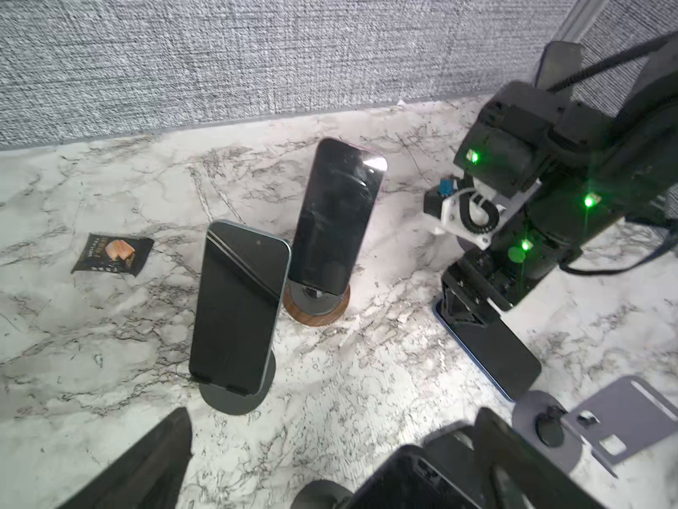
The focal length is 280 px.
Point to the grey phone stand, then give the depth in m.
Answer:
(616, 419), 0.283 m

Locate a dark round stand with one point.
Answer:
(237, 397)

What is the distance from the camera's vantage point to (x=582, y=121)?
0.20 metres

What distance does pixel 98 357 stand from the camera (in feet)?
1.00

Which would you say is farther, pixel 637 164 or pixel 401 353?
pixel 401 353

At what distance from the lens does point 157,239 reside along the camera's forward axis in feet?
1.25

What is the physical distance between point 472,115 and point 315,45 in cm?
35.0

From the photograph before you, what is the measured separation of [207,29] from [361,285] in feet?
1.39

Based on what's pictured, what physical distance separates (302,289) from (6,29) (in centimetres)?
47.9

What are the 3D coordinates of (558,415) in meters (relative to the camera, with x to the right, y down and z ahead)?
(0.259, 0.178, 0.345)

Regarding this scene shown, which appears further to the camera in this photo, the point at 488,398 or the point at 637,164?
the point at 488,398

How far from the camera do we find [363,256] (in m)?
0.42

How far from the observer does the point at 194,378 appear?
25.9 centimetres

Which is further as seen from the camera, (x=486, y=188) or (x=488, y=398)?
(x=488, y=398)

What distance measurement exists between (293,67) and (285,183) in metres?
0.21

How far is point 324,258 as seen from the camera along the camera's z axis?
30.0cm

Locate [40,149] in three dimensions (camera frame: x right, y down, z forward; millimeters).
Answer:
(-449, -147, 410)

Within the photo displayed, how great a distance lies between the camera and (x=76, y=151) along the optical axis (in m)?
0.42

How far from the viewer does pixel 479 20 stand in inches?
22.55
